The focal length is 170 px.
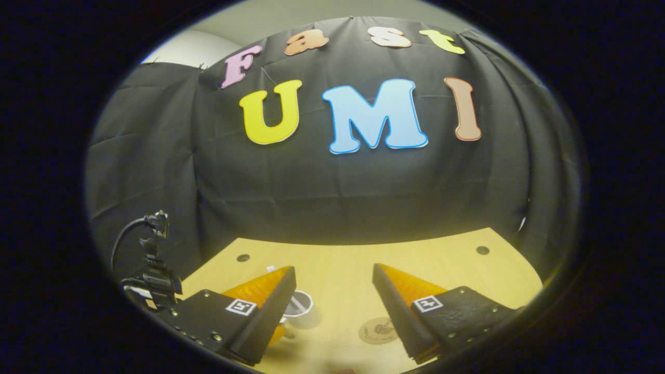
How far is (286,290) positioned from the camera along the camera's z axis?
0.110 m

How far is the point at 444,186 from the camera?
1.751 ft

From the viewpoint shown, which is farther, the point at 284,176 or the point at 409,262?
the point at 284,176

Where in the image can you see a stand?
(154, 260)

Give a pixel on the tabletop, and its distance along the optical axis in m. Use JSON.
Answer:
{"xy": [337, 260], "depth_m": 0.496}

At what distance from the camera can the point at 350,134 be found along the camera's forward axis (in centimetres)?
58.6

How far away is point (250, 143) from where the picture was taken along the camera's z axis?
66.1 cm

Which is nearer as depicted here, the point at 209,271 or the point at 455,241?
the point at 209,271

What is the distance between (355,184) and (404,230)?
293 millimetres

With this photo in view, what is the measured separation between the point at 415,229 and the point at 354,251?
27.4cm

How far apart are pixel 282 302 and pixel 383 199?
56.2cm

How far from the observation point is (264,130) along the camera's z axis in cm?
64.6

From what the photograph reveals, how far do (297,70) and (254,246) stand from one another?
884 millimetres

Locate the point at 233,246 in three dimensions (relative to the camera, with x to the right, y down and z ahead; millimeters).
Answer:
(-417, 261, 567)

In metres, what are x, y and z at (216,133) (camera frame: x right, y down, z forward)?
(-0.630, -0.356, 0.683)

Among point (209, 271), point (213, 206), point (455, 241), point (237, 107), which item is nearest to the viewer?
point (209, 271)

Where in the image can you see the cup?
[300, 307]

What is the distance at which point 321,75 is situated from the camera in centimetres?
54.2

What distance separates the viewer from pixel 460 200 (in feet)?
1.732

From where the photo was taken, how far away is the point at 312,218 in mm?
693
